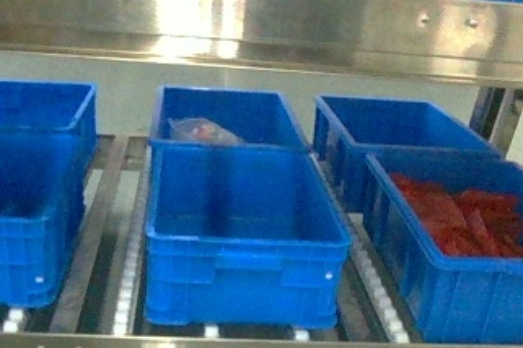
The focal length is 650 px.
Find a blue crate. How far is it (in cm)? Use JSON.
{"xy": [230, 207], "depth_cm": 142.5}
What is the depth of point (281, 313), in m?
1.085
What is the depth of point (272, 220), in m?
1.431
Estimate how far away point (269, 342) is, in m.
1.025
